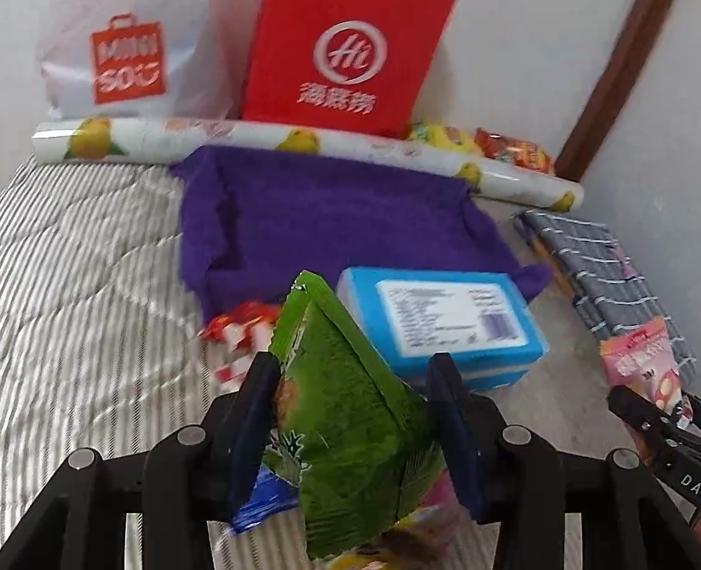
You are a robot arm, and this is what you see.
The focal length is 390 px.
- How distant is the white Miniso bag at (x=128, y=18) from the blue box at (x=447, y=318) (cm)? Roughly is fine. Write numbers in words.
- forty-two centimetres
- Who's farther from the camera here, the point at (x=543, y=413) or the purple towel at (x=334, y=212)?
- the purple towel at (x=334, y=212)
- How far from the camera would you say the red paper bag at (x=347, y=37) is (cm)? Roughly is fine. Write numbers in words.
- thirty-eight centimetres
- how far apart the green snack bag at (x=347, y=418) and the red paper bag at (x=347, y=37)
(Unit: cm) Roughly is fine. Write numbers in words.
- forty-three centimetres
